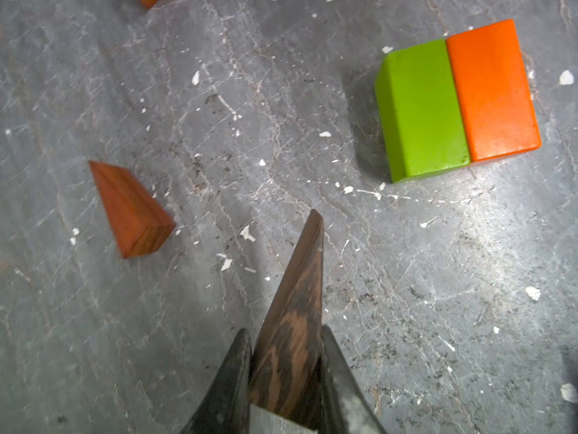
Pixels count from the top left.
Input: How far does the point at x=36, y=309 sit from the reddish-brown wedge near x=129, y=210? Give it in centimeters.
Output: 13 centimeters
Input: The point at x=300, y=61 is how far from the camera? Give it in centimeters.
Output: 16 centimeters
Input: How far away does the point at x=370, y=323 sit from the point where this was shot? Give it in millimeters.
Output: 151 millimeters
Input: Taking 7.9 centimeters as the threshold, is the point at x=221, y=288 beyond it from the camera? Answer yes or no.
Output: yes
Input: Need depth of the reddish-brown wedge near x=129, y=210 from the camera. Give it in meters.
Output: 0.15 meters
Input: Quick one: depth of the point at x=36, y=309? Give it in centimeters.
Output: 19 centimeters
